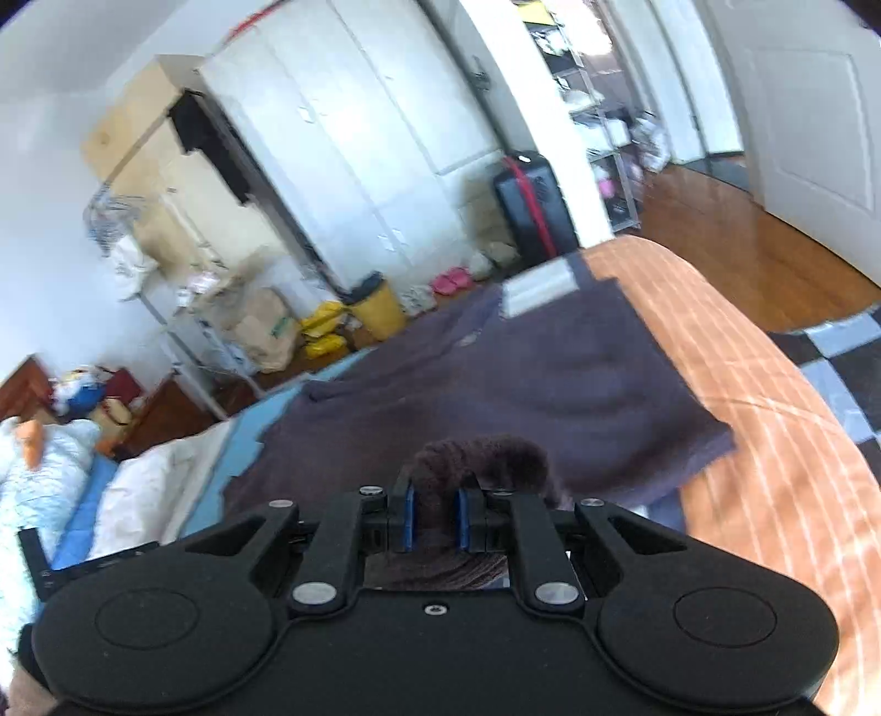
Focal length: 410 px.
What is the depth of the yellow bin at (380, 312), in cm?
186.0
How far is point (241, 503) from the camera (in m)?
0.665
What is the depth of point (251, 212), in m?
1.885
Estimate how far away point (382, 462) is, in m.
0.562
